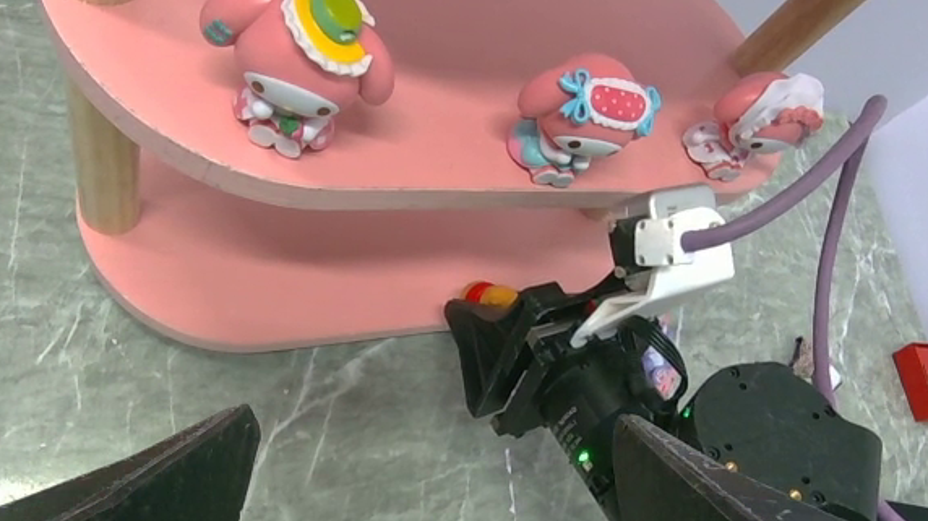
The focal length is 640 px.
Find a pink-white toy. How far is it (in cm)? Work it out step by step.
Position in the image: (771, 112)
Edge pixels: (737, 85), (771, 152)
Span in the image = √((771 - 737)² + (152 - 85)²) = 75 px
Real span ≈ 3.7 cm
Distance = focal length × real span / span in the image = 640 × 3.7 / 75 = 31.6 cm
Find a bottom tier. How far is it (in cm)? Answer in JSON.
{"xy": [226, 271], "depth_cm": 37.9}
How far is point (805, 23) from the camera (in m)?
0.356
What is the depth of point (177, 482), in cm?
10.9
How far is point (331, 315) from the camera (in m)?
0.399
